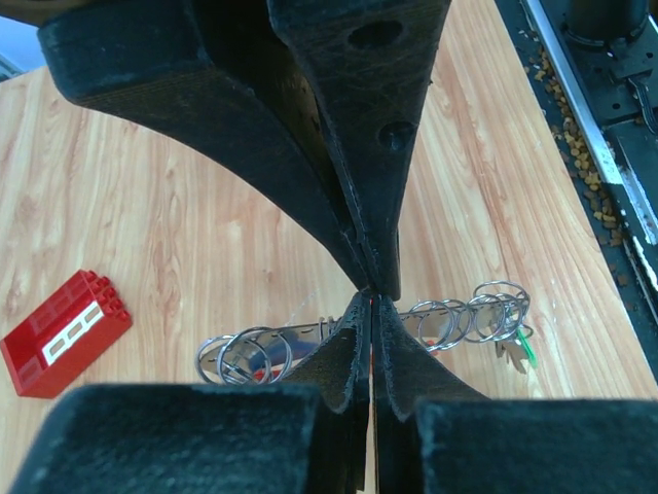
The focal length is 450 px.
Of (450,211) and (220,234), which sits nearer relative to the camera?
(450,211)

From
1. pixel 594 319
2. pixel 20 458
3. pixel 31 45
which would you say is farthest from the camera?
pixel 31 45

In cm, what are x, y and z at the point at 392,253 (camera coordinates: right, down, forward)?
(1.9, 0.2, 12.9)

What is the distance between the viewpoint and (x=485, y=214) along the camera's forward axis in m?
0.345

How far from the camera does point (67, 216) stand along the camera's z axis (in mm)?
521

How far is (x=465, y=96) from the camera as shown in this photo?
0.396 meters

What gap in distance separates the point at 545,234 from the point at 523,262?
0.028m

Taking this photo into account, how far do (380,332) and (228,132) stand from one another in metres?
0.057

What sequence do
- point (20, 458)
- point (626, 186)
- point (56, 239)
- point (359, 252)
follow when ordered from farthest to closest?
point (56, 239), point (20, 458), point (626, 186), point (359, 252)

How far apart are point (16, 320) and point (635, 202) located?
58.2 cm

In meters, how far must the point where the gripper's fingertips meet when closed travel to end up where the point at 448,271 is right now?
0.206

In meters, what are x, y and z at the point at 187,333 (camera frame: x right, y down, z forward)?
(-0.122, 0.076, 0.403)

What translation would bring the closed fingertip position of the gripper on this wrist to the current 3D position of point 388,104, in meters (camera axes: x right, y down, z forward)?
(-0.004, -0.044, -0.070)

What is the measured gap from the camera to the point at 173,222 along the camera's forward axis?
46.1cm

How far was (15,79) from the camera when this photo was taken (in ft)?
2.228

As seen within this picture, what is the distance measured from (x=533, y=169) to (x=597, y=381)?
169 mm

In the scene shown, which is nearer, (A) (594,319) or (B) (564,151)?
(A) (594,319)

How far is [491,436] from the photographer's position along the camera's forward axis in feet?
0.101

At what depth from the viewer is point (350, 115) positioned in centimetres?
8.1

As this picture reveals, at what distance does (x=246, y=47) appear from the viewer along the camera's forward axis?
71 millimetres

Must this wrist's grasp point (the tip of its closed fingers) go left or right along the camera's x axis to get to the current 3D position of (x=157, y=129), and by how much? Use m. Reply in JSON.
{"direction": "left", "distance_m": 0.043}

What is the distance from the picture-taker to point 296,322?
376mm

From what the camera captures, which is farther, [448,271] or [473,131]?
[473,131]

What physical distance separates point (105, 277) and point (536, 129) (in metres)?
0.418

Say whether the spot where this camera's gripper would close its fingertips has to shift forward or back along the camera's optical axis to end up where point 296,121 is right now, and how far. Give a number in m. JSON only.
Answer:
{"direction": "back", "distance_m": 0.059}

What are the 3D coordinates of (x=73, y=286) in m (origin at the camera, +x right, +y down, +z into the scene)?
(-0.235, 0.037, 0.436)

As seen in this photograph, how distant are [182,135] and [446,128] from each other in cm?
34.7
